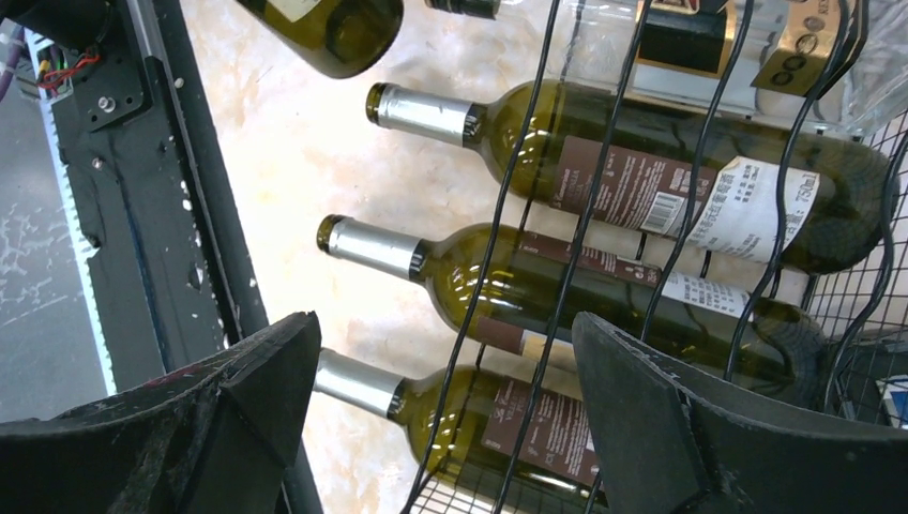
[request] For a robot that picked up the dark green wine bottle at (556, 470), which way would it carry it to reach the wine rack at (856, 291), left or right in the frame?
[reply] right
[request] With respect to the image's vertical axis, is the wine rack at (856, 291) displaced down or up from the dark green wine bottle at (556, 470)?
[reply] up
